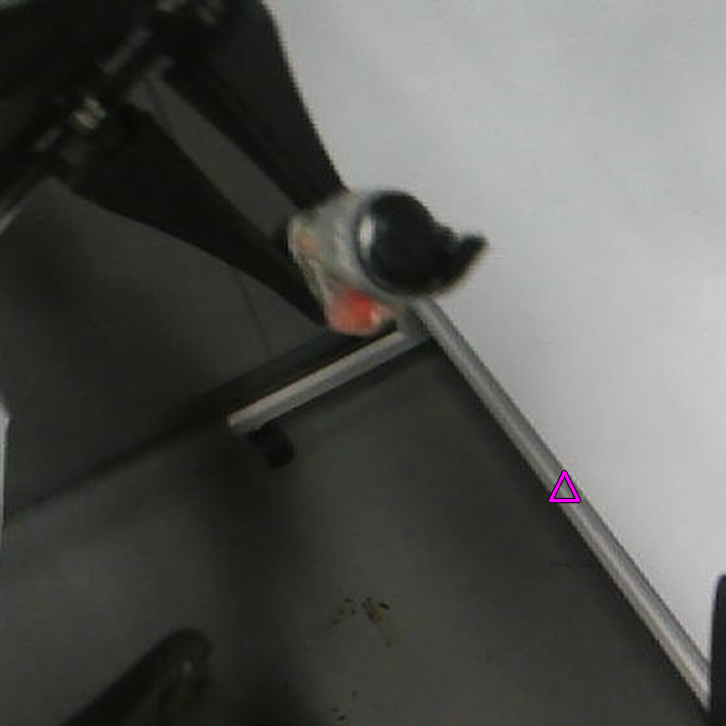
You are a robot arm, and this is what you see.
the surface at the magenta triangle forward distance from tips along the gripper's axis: 38.1 centimeters
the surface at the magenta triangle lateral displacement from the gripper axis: 5.6 centimeters to the right
